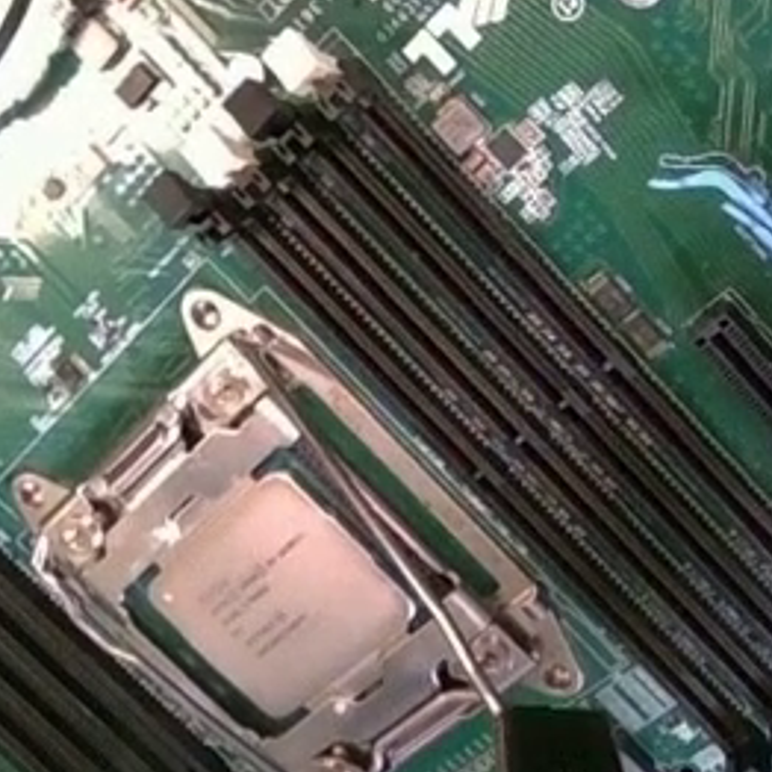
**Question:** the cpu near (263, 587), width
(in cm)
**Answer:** 4.0

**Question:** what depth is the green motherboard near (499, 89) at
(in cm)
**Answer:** 18.8

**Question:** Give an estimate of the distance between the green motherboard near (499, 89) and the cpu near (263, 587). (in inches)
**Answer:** 4.0

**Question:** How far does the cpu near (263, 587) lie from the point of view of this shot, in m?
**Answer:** 0.221

